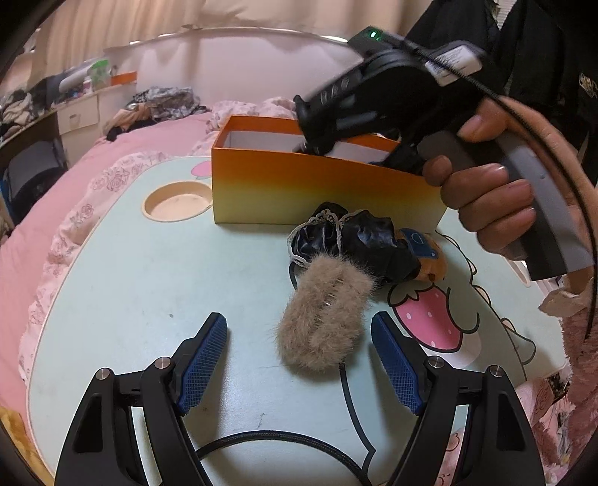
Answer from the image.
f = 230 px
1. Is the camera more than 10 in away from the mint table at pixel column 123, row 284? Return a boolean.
False
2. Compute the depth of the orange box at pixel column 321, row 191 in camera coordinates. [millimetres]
Estimated at 177 mm.
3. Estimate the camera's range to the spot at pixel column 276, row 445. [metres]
Roughly 0.080 m.
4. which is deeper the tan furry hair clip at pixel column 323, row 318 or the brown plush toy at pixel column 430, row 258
The brown plush toy, by depth.
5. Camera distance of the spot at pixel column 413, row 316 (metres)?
I'd estimate 0.149 m.
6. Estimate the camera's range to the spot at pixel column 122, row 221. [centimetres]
Estimated at 16.7 cm.
